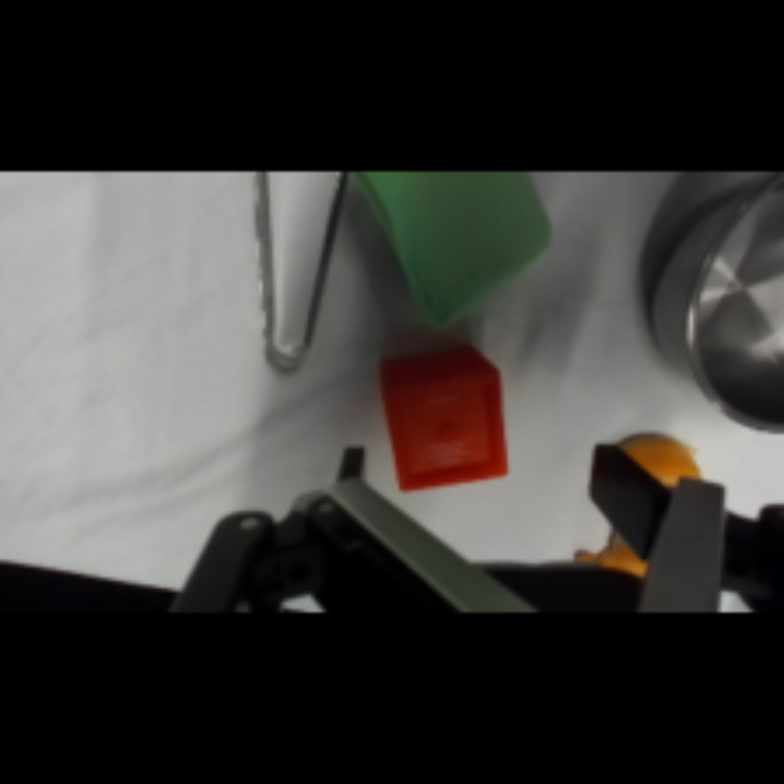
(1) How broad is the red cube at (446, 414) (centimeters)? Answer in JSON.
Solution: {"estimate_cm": 5.2}
